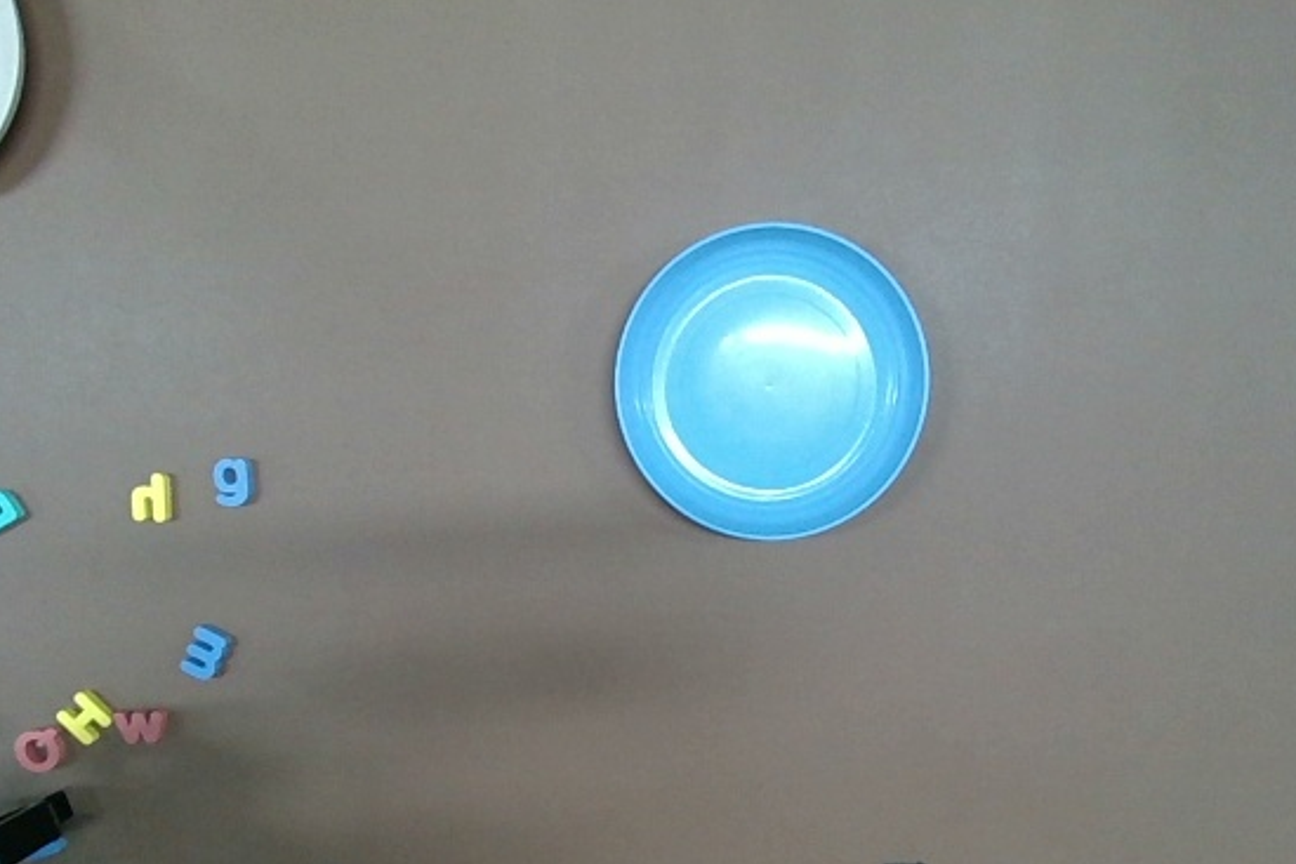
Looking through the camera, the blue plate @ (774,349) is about 59 cm away.
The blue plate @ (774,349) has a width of 20 cm.
